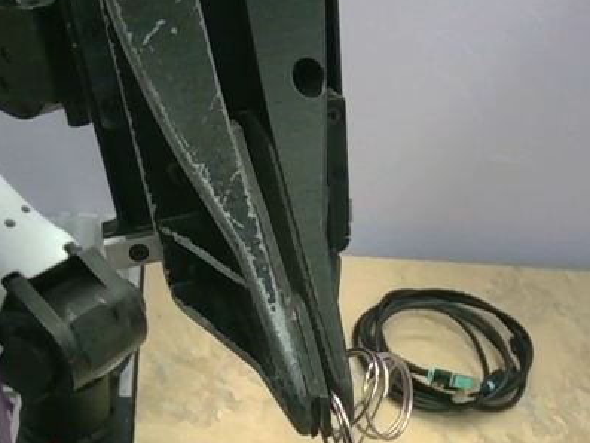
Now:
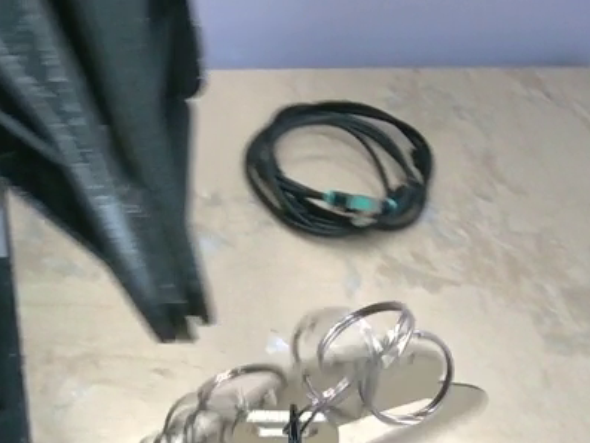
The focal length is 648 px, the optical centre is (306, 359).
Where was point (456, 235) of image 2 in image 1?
[554, 422]
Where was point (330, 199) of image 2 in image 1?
[432, 376]
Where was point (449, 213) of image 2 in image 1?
[547, 400]
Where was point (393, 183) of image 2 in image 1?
[492, 367]
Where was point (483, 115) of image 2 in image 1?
[582, 313]
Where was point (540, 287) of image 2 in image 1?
out of view
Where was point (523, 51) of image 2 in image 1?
out of view
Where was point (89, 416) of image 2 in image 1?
out of view
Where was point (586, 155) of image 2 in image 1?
out of view
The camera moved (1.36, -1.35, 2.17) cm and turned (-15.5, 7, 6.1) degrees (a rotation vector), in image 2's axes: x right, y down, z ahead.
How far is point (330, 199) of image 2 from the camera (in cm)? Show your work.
In image 1: (432, 376)
Lens distortion: small
Without the rotation = (432, 376) rotated by (15.5, -7, -6.1) degrees = (345, 189)
Parallax in x = 345 - 330 = 15 px
Pixels from centre = 345 - 306 = 39 px
Depth = (focal length · move right - pixels from centre · move ahead) / parallax = (648 · 1.36 - 39 · 2.17) / 15 = (881.28 - 84.63) / 15 = 796.65 / 15 = 53.1 cm
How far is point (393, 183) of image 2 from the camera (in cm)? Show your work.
In image 1: (492, 367)
Lens distortion: small
Without the rotation = (492, 367) rotated by (15.5, -7, -6.1) degrees = (404, 174)
Parallax in x = 404 - 393 = 11 px
Pixels from centre = 404 - 306 = 98 px
Depth = (focal length · move right - pixels from centre · move ahead) / parallax = (648 · 1.36 - 98 · 2.17) / 11 = (881.28 - 212.66) / 11 = 668.62 / 11 = 60.8 cm
